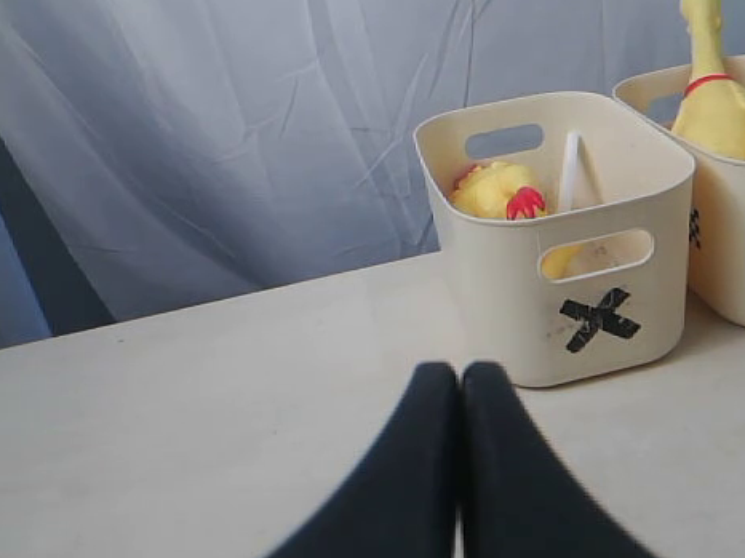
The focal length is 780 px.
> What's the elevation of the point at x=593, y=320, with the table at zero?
About 0.056 m.
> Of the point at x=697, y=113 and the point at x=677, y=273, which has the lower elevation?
The point at x=677, y=273.
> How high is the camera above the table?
About 0.367 m.
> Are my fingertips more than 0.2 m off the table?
Yes.
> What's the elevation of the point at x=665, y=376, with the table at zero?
About 0.000 m.
